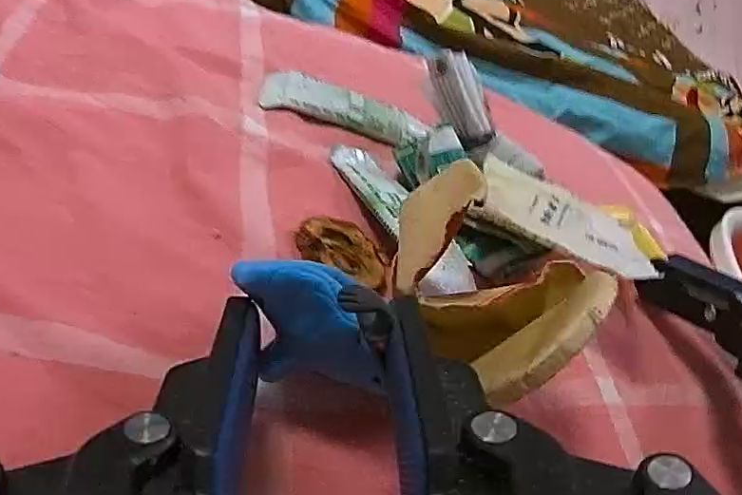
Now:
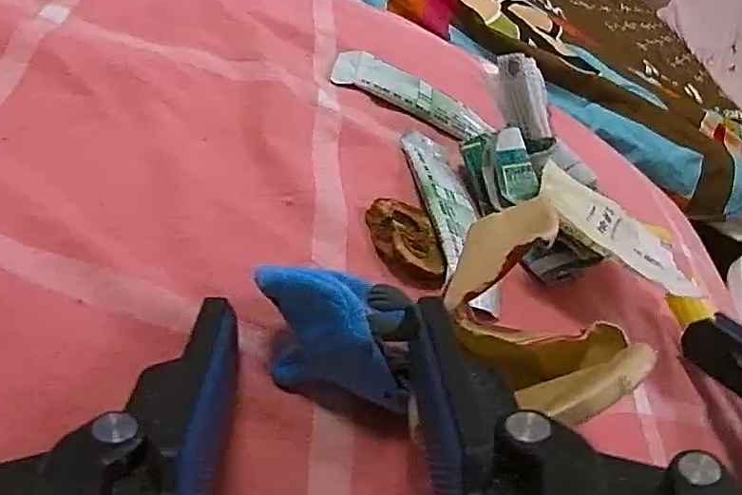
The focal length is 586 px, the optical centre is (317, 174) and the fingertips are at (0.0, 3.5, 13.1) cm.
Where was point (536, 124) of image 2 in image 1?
[473, 120]
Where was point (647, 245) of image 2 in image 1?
[601, 228]
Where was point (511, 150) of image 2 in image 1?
[445, 150]
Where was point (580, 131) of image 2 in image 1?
[533, 118]
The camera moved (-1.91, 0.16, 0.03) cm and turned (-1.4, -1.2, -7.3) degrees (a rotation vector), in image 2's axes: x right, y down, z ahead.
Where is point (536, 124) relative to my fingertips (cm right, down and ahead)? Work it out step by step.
Match in image 1: (473, 120)
Lens distortion: too large to triangulate
Depth ≈ 22.4 cm
Right of the camera ≈ 8.8 cm
Down from the camera ≈ -2.0 cm
Offset = (right, down, depth) − fingertips = (8.8, -2.0, 22.4) − (0.0, 3.5, 13.1) = (8.8, -5.5, 9.3) cm
Between the fingers? no
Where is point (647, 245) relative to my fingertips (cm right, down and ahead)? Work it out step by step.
Match in image 1: (601, 228)
Lens distortion: too large to triangulate
Depth ≈ 19.1 cm
Right of the camera ≈ 12.2 cm
Down from the camera ≈ 2.7 cm
Offset = (right, down, depth) − fingertips = (12.2, 2.7, 19.1) − (0.0, 3.5, 13.1) = (12.2, -0.8, 6.0) cm
Between the fingers? no
